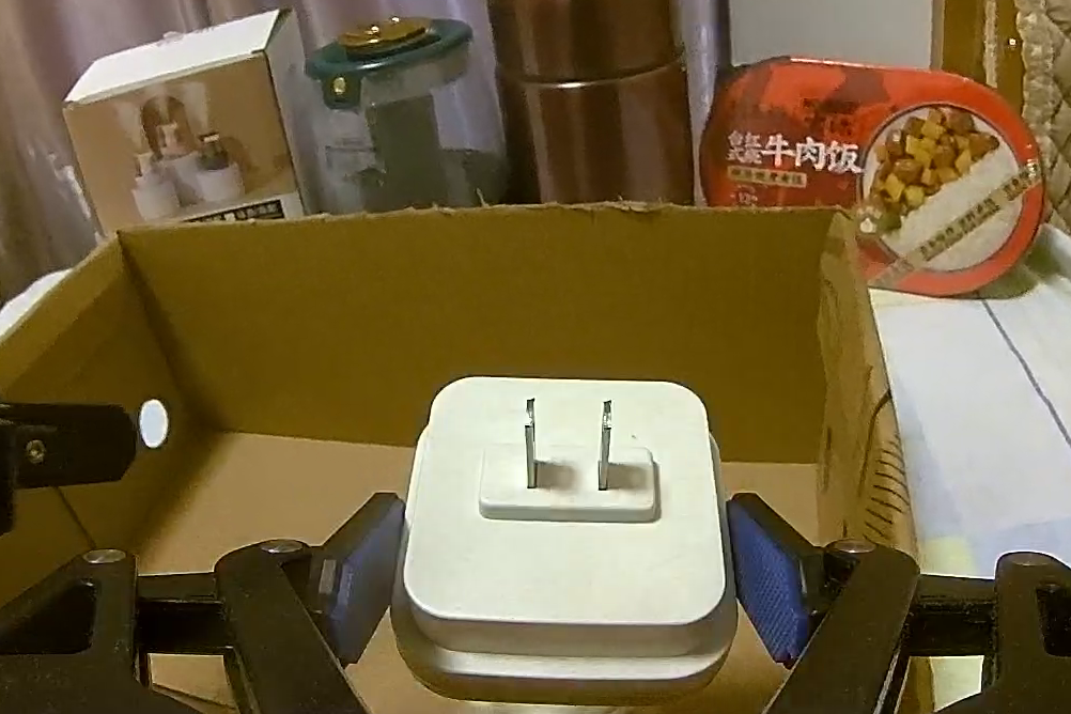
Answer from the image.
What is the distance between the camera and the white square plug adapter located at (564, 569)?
4.5 inches

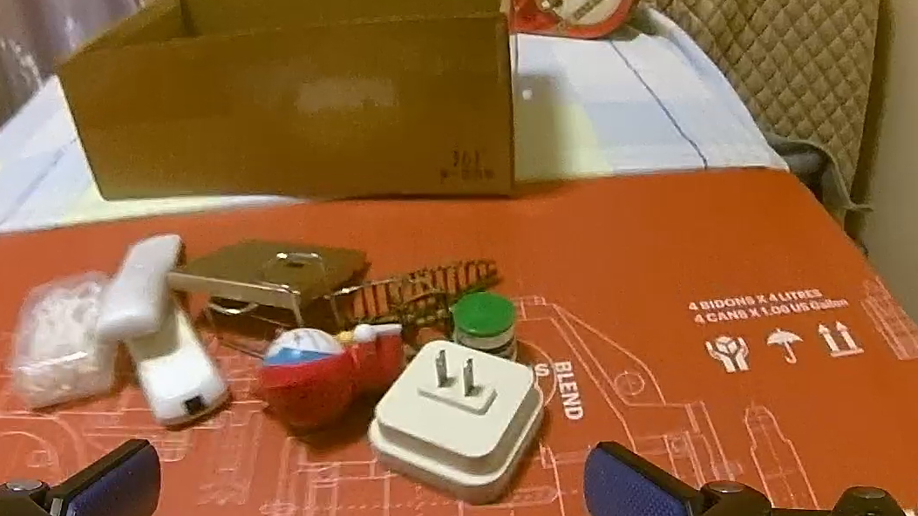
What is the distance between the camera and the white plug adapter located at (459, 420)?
10.3 inches

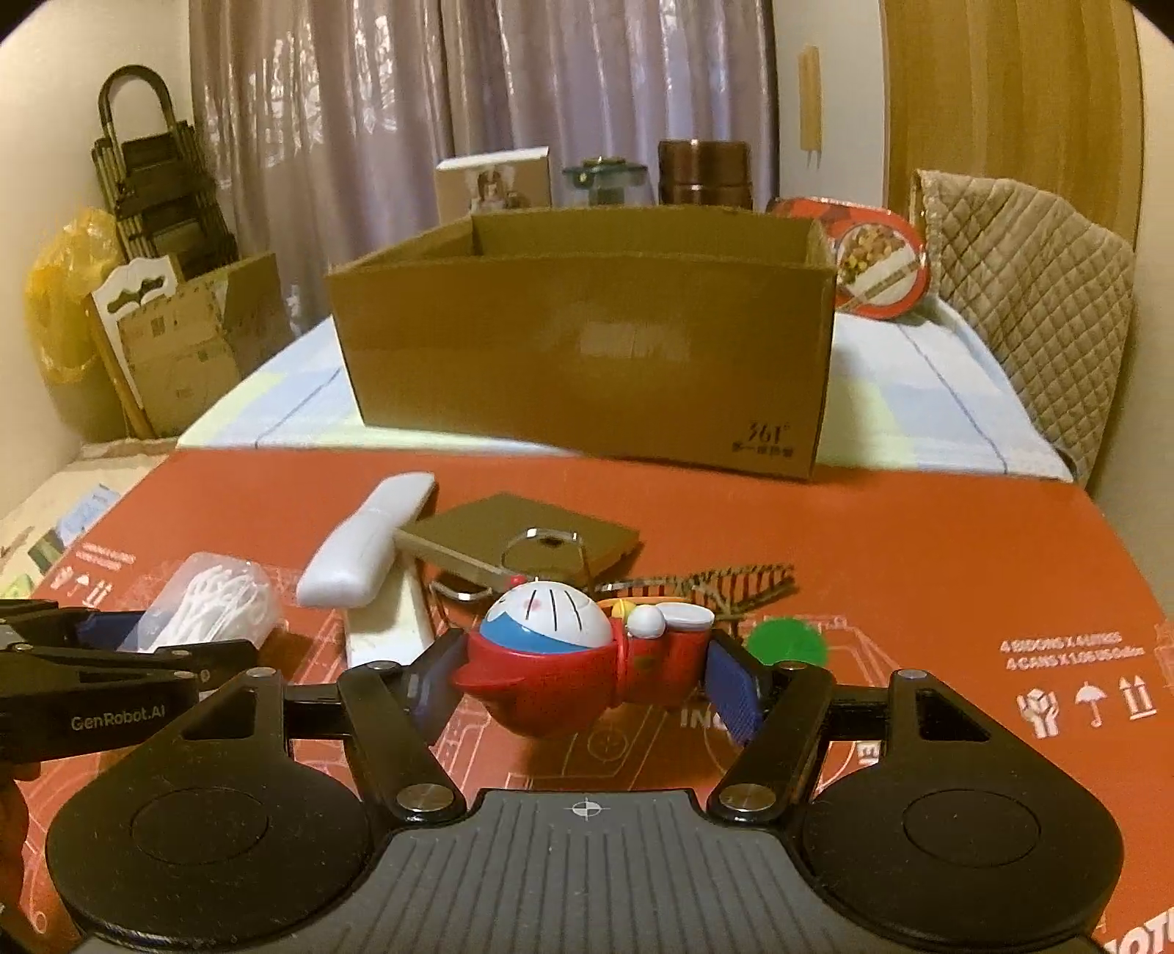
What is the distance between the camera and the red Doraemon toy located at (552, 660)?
4.6 inches

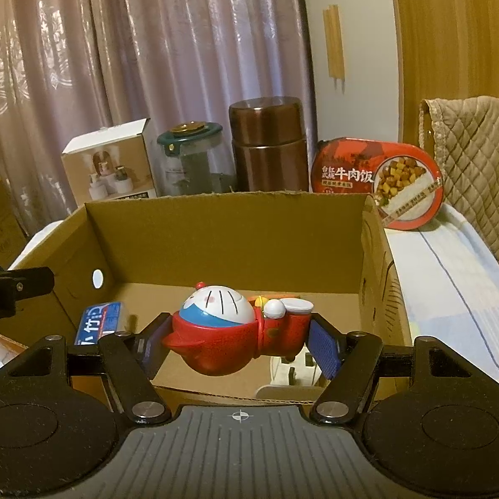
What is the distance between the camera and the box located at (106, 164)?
16.5 inches

